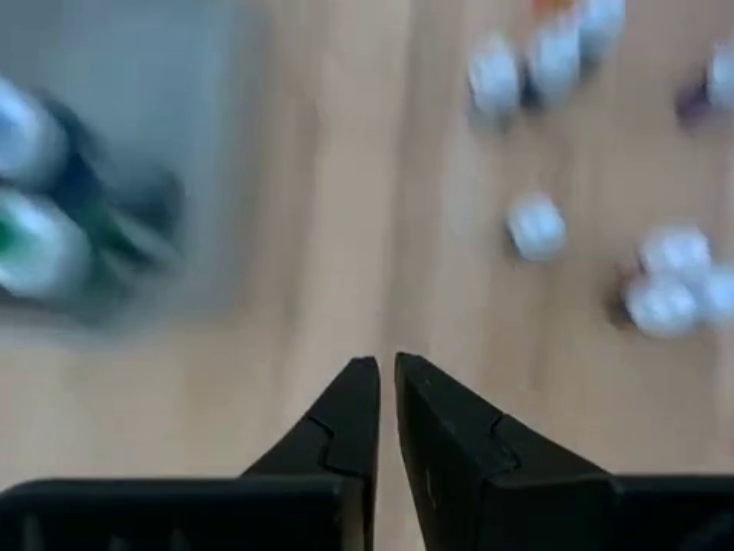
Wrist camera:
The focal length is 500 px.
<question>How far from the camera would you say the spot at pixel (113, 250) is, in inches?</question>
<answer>about 7.3 in</answer>
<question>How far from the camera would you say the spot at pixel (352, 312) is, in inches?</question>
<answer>about 9.2 in</answer>
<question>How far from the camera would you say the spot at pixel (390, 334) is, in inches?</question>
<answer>about 9.1 in</answer>
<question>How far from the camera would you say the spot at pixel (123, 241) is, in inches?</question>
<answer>about 7.5 in</answer>
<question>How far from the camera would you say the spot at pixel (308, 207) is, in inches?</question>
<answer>about 9.4 in</answer>
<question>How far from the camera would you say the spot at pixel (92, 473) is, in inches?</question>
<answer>about 9.4 in</answer>
